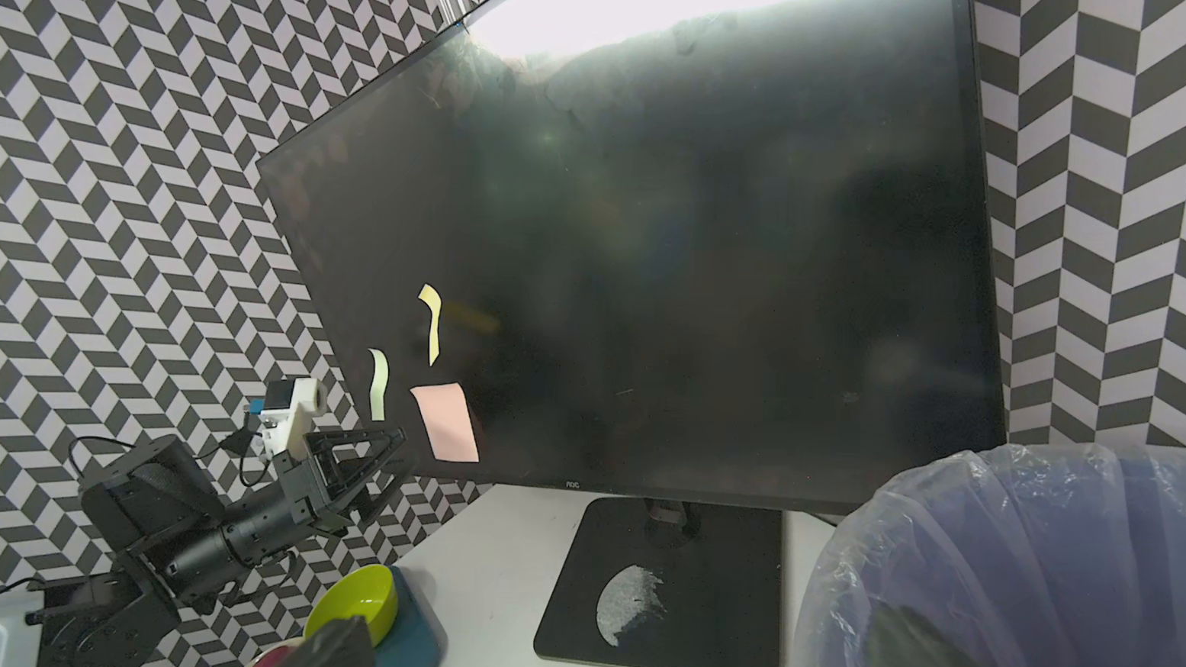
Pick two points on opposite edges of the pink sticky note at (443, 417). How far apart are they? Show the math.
Physical size ~ 7.6 cm
Endpoints: (435, 386), (454, 461)
Size in the image = sqrt((454 - 435)**2 + (461 - 386)**2) = 77 px
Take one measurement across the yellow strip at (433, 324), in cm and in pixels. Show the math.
Physical size ~ 6.1 cm
Endpoints: (427, 284), (438, 353)
Size in the image = sqrt((438 - 427)**2 + (353 - 284)**2) = 70 px
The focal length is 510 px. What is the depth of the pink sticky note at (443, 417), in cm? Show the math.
Distance from the camera = focal length * physical size / size in the image = 510 * 7.6 / 77 = 50.3 cm
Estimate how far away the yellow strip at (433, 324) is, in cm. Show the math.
Distance from the camera = focal length * physical size / size in the image = 510 * 6.1 / 70 = 44.4 cm
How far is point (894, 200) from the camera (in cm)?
24.7
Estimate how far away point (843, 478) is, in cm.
31.2
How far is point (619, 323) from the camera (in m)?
0.350
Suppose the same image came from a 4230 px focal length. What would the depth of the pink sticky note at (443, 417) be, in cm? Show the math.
Distance from the camera = focal length * physical size / size in the image = 4230 * 7.6 / 77 = 417.5 cm
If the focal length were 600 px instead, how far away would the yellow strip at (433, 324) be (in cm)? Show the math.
Distance from the camera = focal length * physical size / size in the image = 600 * 6.1 / 70 = 52.3 cm
